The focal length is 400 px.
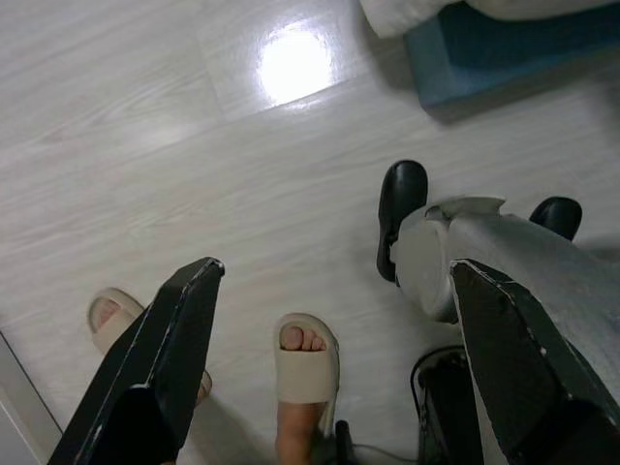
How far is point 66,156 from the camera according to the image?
2.242 ft

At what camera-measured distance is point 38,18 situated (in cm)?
63.2

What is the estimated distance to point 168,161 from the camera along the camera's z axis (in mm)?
672

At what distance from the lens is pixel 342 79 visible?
0.62 meters

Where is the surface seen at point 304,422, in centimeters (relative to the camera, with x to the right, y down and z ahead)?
(-1.6, 33.7, 69.1)

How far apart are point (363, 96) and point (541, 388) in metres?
0.60

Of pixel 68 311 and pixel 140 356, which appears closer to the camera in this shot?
pixel 140 356

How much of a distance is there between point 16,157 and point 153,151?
0.25 meters

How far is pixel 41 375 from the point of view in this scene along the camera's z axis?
0.78 m

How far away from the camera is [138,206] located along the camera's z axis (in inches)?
27.30

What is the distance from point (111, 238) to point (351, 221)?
16.95 inches

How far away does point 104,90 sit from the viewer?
2.149 feet

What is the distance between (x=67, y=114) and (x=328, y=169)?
455 mm

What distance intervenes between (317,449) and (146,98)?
0.68 metres

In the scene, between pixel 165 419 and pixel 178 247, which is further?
pixel 178 247

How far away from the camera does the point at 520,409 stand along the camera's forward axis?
77mm

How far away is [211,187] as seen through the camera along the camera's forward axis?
67.4cm

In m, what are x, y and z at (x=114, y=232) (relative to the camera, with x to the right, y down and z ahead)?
(-0.358, 0.002, 0.706)

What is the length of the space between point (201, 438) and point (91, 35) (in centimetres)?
75.4

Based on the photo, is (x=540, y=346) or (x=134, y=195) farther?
(x=134, y=195)

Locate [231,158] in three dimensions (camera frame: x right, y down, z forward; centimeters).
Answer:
(-13.9, -12.1, 66.0)
